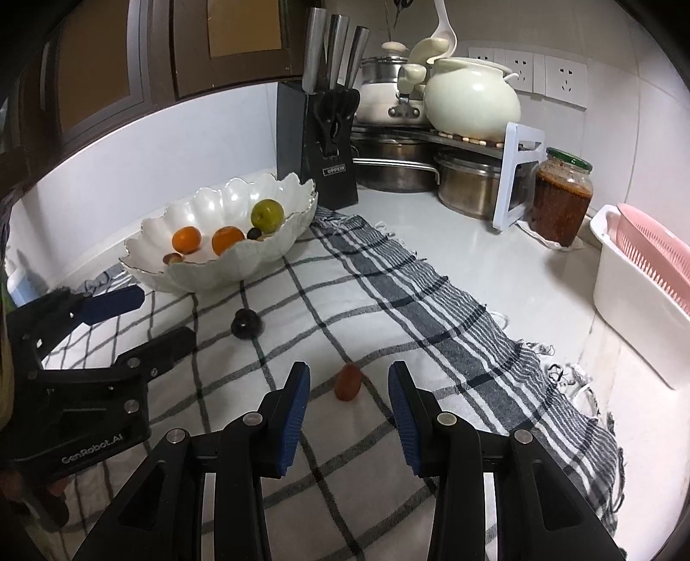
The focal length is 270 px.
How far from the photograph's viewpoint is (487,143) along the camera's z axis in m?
0.299

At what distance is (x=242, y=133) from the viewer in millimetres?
420

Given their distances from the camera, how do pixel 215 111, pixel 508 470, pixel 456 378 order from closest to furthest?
1. pixel 508 470
2. pixel 456 378
3. pixel 215 111

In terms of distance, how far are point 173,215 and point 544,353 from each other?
0.535 m

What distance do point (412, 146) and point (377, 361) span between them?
39.3cm

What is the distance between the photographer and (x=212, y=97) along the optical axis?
0.338m

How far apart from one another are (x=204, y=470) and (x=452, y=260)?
0.312 meters

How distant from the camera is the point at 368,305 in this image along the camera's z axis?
25.0cm

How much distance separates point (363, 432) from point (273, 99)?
0.571 m

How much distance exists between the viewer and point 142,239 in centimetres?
30.3

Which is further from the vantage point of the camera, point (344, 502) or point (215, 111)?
point (215, 111)

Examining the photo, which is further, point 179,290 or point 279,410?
point 179,290

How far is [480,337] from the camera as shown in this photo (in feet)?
0.684

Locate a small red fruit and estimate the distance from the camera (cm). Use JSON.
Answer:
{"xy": [348, 381], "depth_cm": 17.8}

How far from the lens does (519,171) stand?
297mm

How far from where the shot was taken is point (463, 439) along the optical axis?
6.5 centimetres

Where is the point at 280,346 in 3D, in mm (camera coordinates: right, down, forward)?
(-59, 42, 218)

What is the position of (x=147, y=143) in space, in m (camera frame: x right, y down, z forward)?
(-0.360, -0.275, 0.312)
